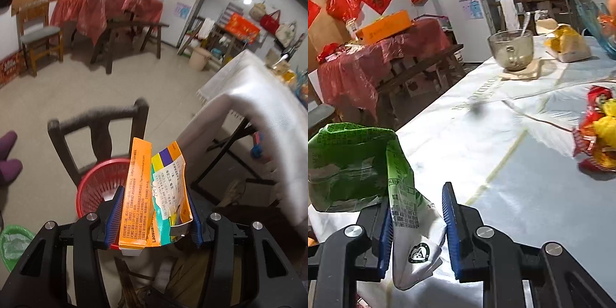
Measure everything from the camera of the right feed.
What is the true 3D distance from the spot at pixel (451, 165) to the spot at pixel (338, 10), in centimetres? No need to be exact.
Around 233 centimetres.
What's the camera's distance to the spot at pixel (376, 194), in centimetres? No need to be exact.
It's about 11 centimetres away.
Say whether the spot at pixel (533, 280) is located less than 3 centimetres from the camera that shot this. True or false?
false
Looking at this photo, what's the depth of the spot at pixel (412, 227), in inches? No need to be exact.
Roughly 4 inches.
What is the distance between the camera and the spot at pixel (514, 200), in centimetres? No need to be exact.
Roughly 22 centimetres.
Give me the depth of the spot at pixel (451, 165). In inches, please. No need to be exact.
Close to 11 inches.
